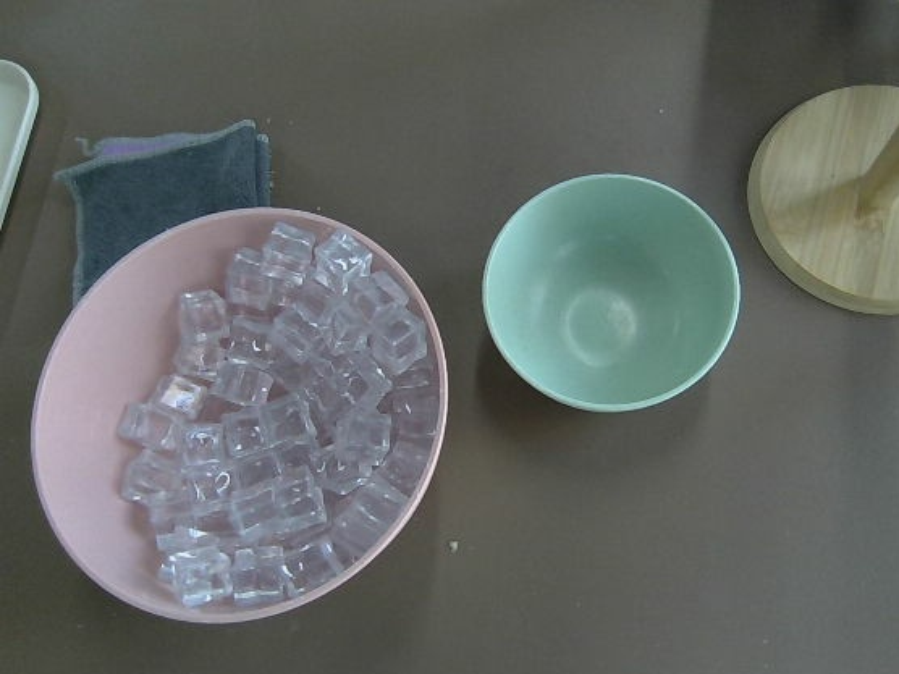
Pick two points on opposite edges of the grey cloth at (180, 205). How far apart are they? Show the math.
Real size ≈ 12.9 cm
Edge pixels: (75, 222), (270, 192)
Size in pixels = √((270 - 75)² + (222 - 192)²) = 197 px
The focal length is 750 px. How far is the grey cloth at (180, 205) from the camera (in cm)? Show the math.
Depth = focal length · real size / size in pixels = 750 · 12.9 / 197 = 49.1 cm
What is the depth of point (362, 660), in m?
0.406
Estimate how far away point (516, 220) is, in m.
0.408
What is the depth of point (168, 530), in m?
0.381
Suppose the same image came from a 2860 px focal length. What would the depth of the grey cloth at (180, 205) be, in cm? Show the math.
Depth = focal length · real size / size in pixels = 2860 · 12.9 / 197 = 187.3 cm
